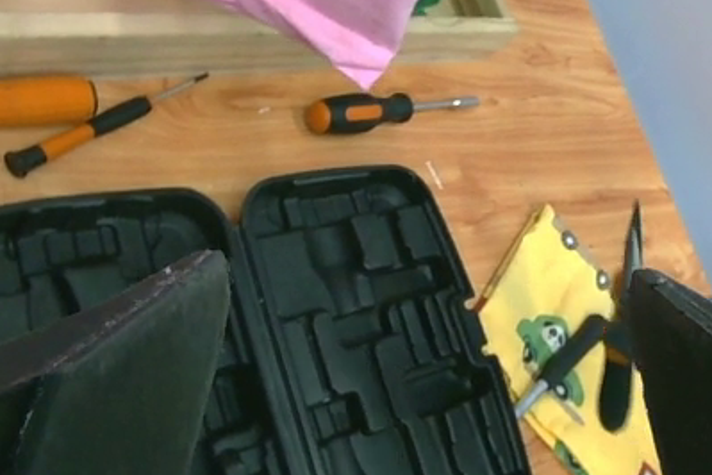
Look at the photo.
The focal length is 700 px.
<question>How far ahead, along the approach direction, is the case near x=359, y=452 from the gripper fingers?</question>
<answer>Approximately 2.5 inches</answer>
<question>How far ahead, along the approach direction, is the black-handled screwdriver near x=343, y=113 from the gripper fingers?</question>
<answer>Approximately 11.3 inches</answer>
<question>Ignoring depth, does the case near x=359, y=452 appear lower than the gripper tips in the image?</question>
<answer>Yes</answer>
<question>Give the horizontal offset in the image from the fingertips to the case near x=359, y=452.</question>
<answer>Left by 1.6 inches</answer>
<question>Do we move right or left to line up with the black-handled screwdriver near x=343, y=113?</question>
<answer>Left</answer>
